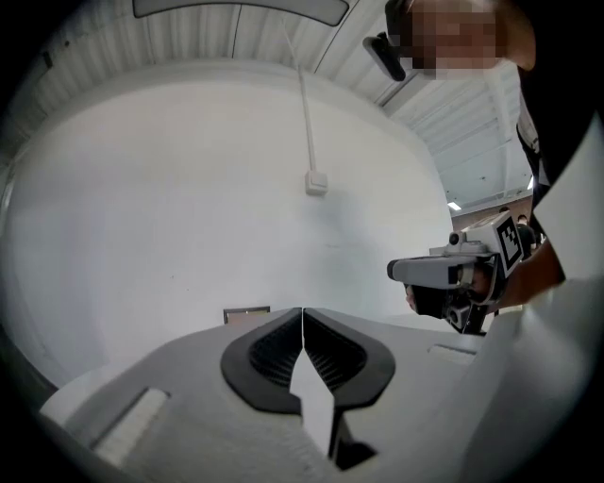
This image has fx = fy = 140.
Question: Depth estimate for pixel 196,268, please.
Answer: 16.0 inches

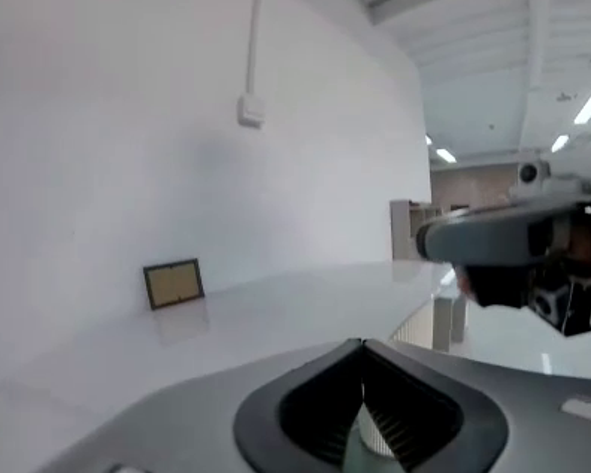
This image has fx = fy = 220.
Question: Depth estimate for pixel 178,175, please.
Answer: 25.9 inches

